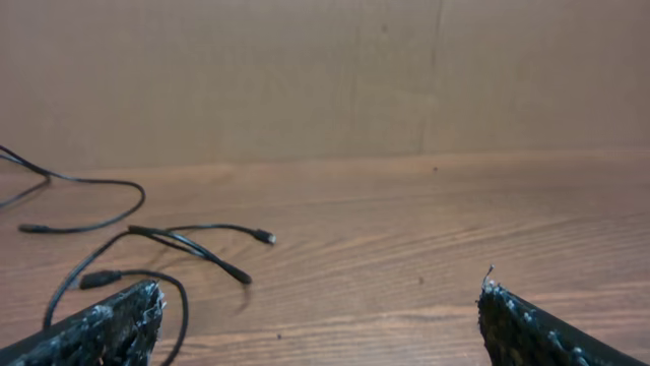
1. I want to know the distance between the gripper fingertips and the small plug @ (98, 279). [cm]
Around 34.3 centimetres.
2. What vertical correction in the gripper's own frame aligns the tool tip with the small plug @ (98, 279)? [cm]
Down 16.5 centimetres.
